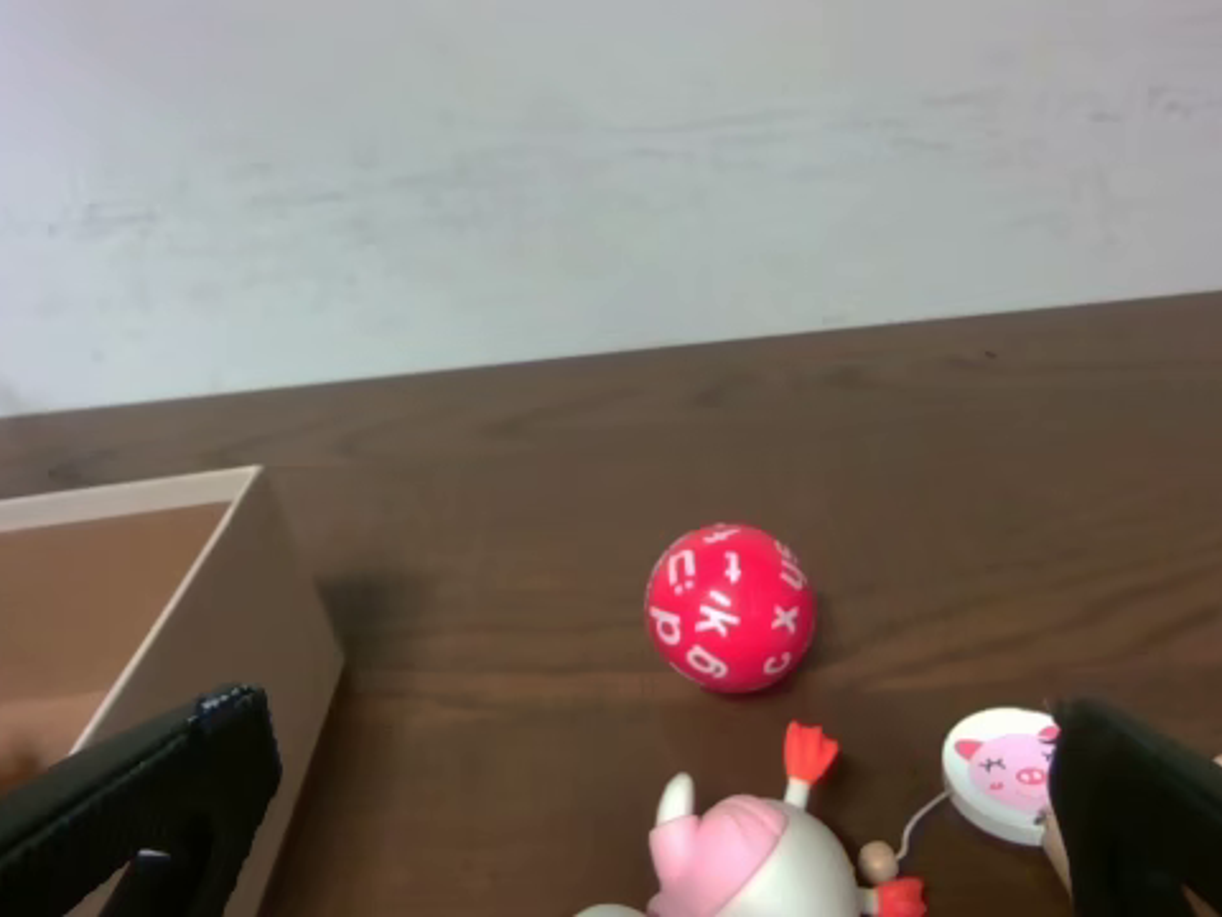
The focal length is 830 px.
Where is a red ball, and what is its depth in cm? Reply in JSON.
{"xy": [729, 594], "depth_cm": 28.4}
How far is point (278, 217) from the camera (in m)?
0.573
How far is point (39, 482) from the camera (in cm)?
55.3
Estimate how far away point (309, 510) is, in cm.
47.9
